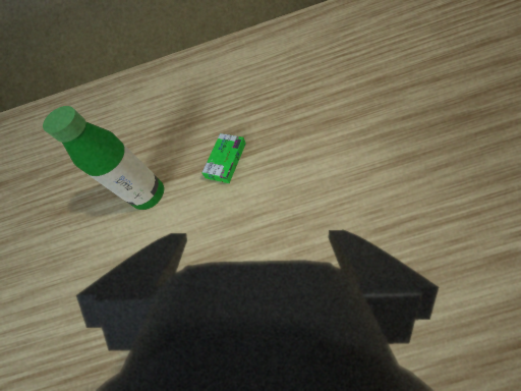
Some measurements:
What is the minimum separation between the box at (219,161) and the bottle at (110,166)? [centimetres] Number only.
6

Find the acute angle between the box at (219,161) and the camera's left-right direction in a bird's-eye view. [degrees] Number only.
71

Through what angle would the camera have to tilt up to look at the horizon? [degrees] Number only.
61

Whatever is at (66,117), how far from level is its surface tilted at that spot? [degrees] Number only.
1

